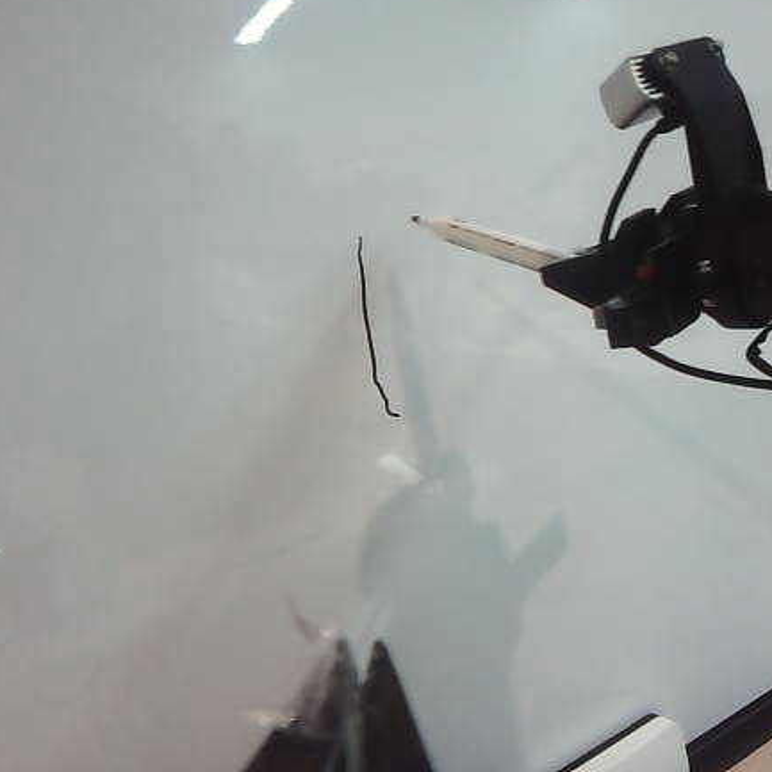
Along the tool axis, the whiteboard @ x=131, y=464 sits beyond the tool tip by 30.4 cm.
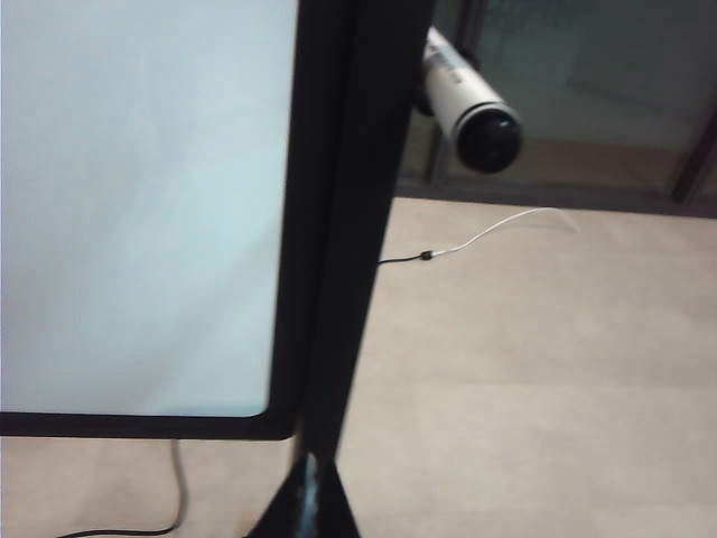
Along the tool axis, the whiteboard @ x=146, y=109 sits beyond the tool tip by 10.2 cm.
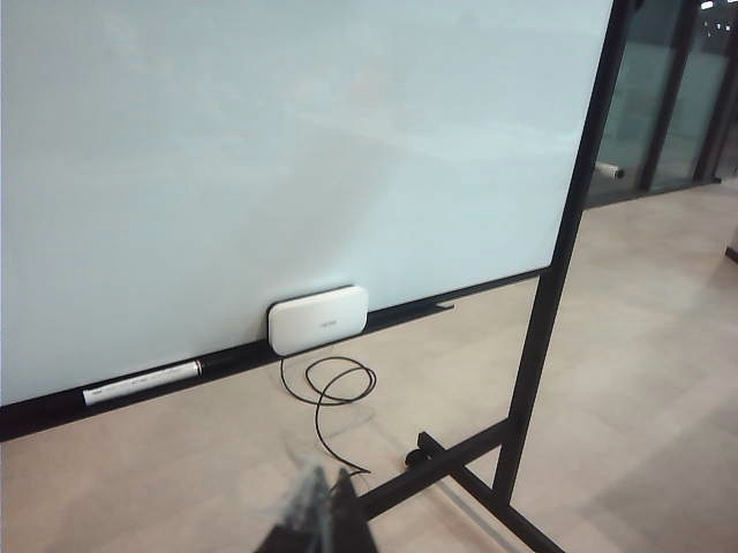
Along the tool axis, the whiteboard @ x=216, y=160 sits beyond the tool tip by 41.8 cm.
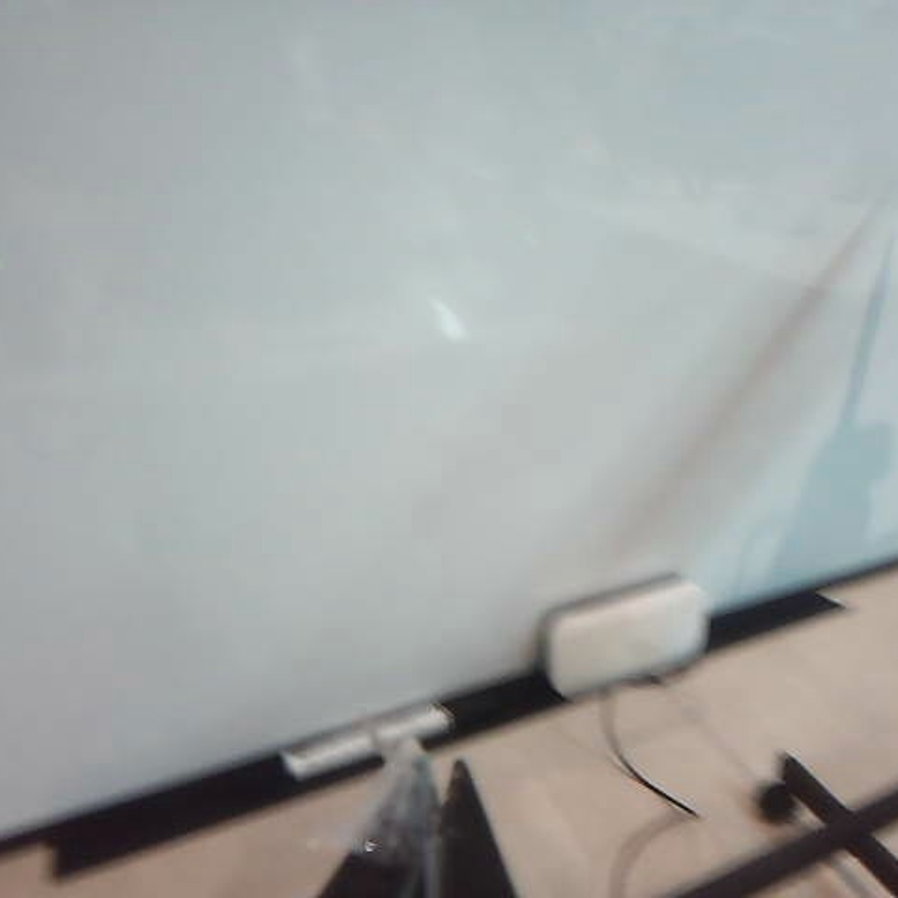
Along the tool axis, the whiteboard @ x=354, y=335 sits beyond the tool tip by 36.7 cm.
